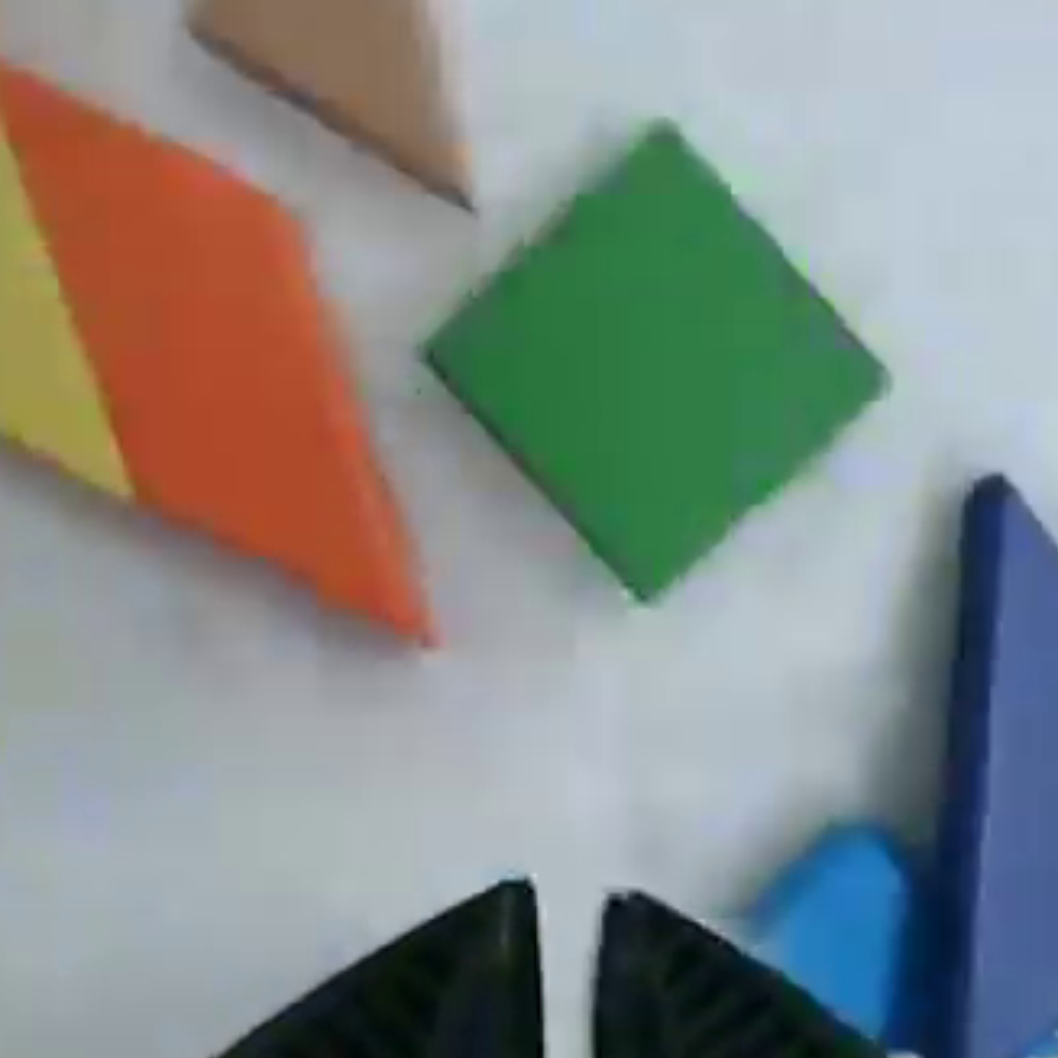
Is the green square located at (x=651, y=357) more than 8 cm wide, edge to edge?
(a) Yes (b) No
b
